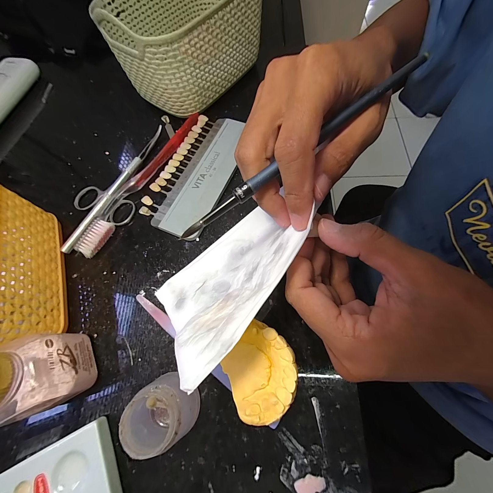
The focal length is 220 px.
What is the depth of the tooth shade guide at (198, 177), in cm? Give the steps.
Opposite edges: (236, 120), (158, 228)
Physical span ≈ 13.9 cm
Span in pixels = √((236 − 158)² + (228 − 120)²) = 133 px
Depth = focal length × physical span / span in pixels = 220 × 13.9 / 133 = 23.0 cm
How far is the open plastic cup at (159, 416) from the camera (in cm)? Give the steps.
Opposite edges: (125, 452), (197, 389)
Physical span ≈ 6.0 cm
Span in pixels = √((197 − 125)² + (452 − 389)²) = 96 px
Depth = focal length × physical span / span in pixels = 220 × 6.0 / 96 = 13.8 cm
